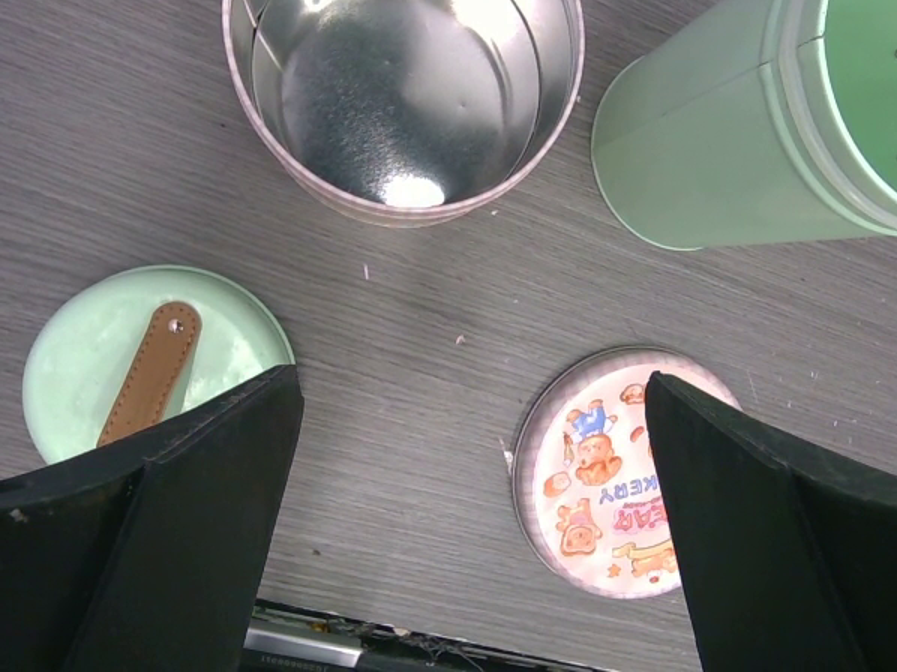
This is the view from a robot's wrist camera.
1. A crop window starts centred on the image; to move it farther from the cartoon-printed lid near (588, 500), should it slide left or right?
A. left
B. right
A
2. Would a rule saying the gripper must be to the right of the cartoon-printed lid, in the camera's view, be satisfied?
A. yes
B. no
B
